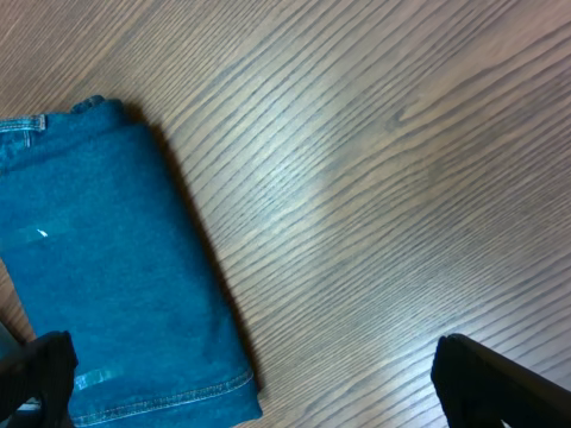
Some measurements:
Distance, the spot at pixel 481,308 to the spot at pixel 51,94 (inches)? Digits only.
16.9
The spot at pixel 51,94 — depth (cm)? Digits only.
34.8
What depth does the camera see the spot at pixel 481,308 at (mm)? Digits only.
331
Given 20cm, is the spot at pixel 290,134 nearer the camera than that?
no
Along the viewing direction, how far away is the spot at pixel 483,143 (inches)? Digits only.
12.1
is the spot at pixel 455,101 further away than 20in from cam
no
